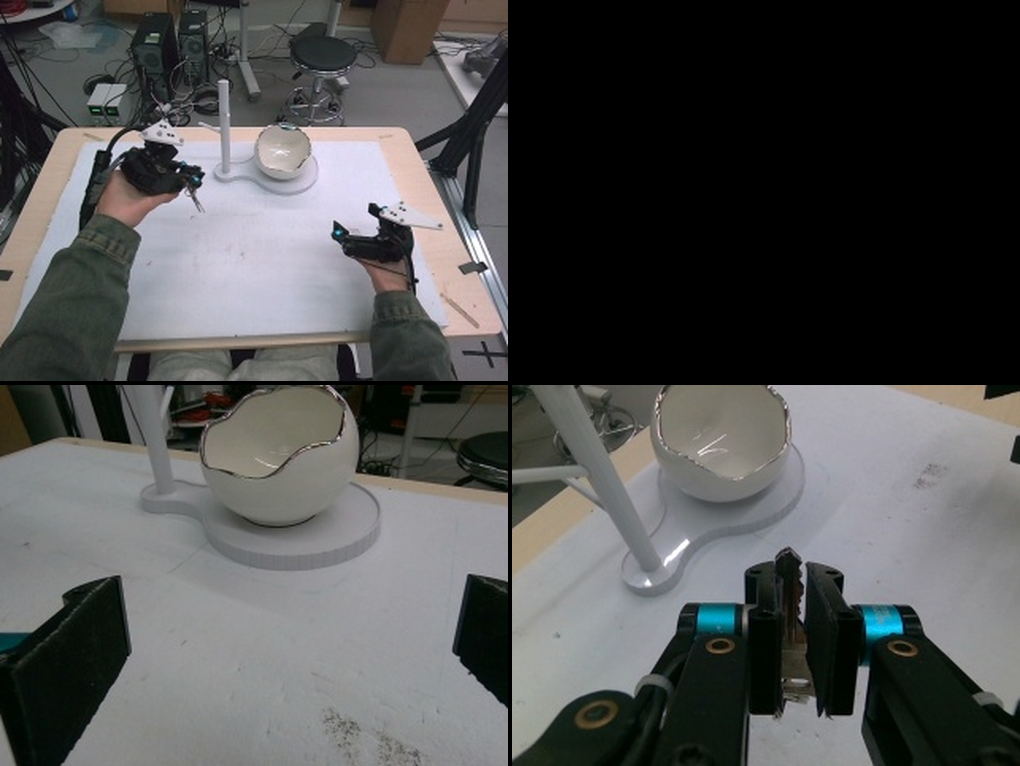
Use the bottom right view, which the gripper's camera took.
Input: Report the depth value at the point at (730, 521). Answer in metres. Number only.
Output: 0.351
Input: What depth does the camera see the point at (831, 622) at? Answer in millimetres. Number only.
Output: 80
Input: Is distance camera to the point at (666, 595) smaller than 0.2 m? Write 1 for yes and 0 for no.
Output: 0
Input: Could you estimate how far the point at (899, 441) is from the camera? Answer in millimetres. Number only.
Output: 428
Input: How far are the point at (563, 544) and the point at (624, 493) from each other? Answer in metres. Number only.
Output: 0.157
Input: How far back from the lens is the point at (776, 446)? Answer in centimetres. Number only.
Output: 34.3
